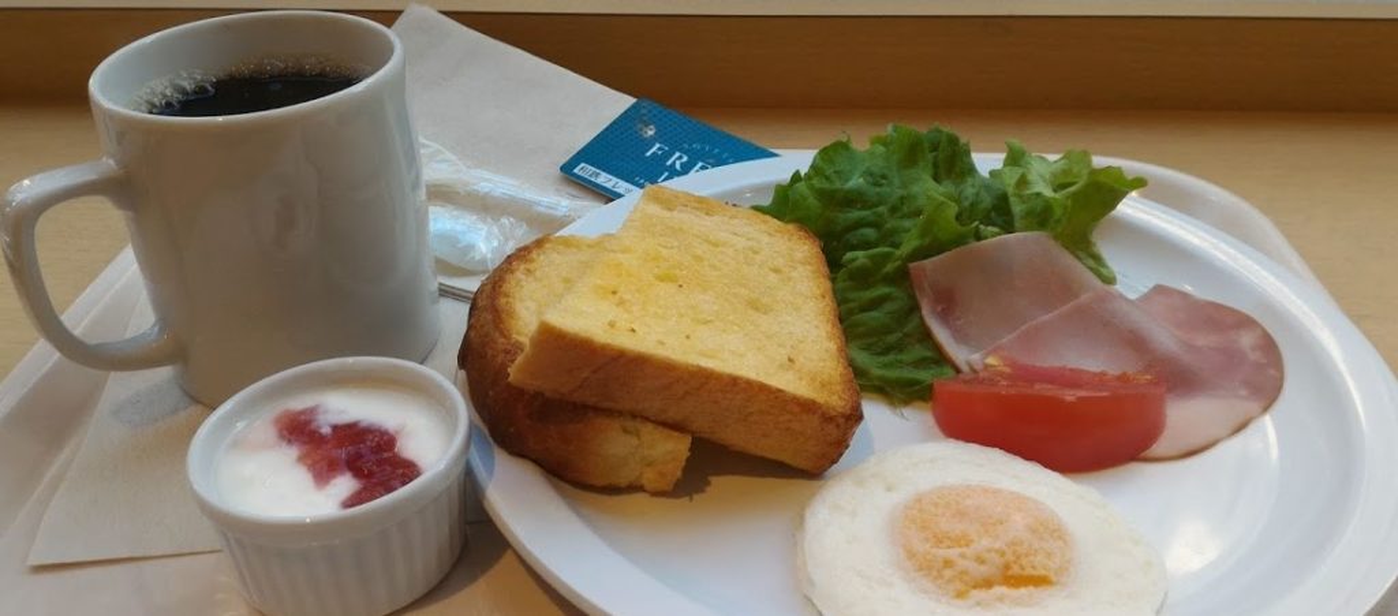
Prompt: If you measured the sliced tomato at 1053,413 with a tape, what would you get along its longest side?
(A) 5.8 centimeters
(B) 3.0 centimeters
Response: A

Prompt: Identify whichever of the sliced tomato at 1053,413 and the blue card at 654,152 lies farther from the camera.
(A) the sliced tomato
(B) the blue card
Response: B

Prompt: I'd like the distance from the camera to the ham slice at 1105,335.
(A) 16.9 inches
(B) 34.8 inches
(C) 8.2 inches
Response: A

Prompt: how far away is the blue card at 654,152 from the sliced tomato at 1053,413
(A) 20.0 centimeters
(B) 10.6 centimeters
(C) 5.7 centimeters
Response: A

